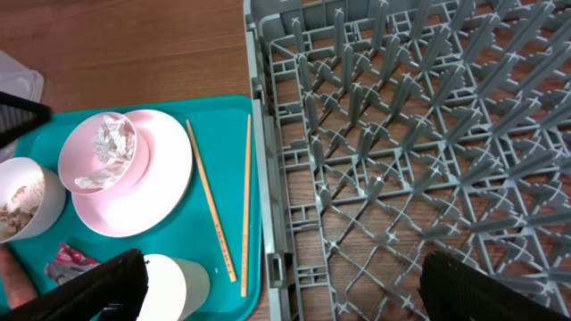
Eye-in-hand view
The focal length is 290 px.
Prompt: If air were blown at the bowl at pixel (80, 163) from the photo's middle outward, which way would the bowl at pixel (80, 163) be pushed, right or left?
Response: left

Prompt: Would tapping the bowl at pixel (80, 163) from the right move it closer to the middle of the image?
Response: no

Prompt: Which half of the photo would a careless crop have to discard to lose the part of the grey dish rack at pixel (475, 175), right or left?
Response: right

